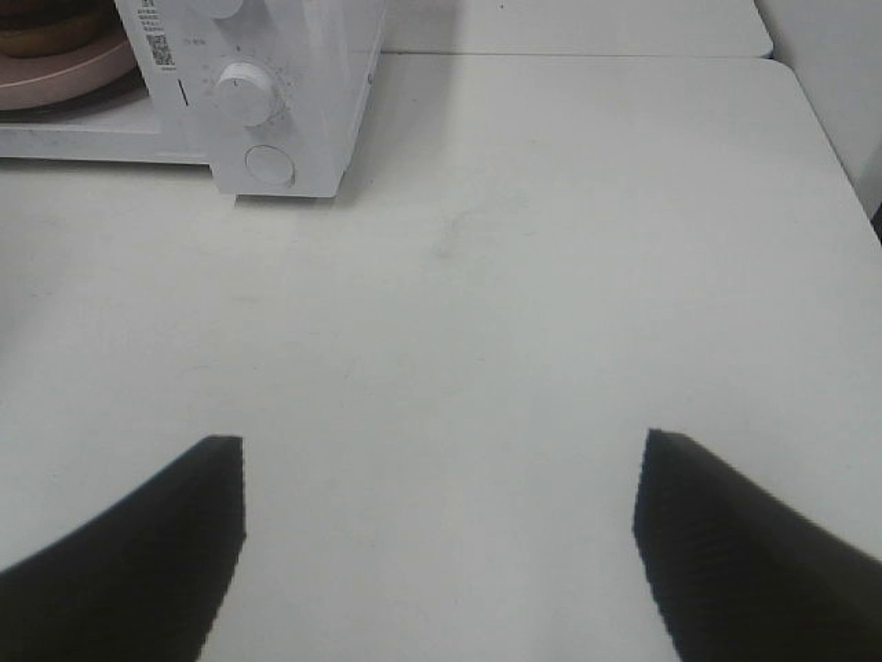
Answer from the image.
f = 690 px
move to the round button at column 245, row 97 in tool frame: Left 11.9 centimetres, then up 3.8 centimetres, then forward 36.8 centimetres.
